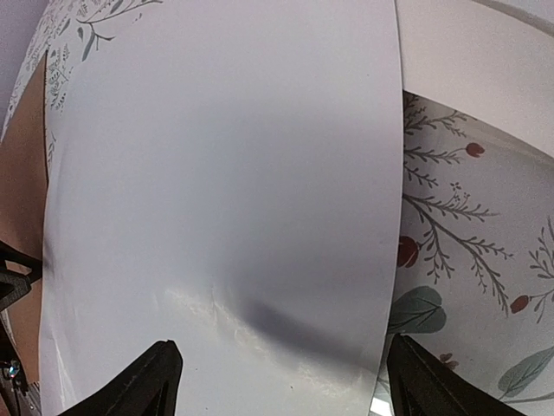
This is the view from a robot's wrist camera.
* **camera-to-surface at [331, 161] distance:** 11.5 centimetres
* **camera-to-surface at [284, 369] distance:** 11.8 centimetres
* **camera-to-surface at [97, 229] distance:** 18.3 centimetres
* **camera-to-surface at [324, 269] distance:** 11.4 centimetres
